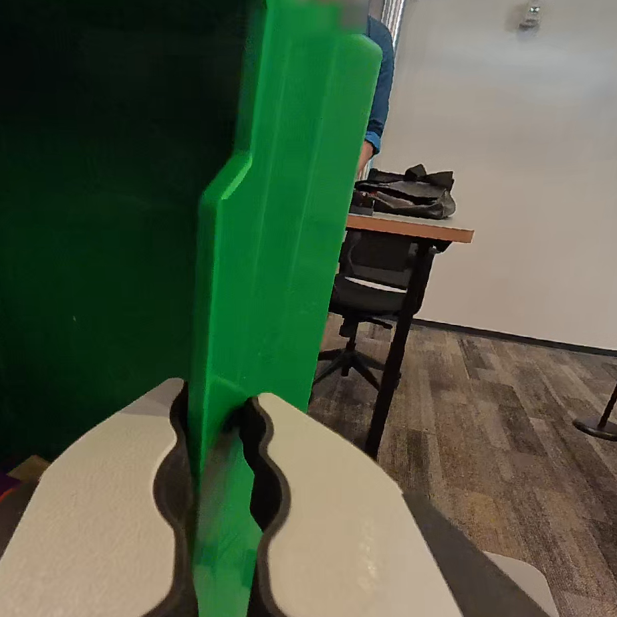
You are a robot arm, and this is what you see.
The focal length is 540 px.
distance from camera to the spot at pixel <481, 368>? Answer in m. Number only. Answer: 3.84
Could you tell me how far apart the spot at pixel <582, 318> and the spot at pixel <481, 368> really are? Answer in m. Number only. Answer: 1.20
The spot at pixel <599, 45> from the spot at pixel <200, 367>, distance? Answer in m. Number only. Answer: 4.77
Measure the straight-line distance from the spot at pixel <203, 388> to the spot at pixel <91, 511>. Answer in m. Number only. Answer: 0.04
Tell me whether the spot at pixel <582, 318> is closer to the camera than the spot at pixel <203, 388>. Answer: No
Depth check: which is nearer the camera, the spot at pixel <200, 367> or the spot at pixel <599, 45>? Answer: spot at pixel <200, 367>
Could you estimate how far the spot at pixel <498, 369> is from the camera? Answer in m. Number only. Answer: 3.84
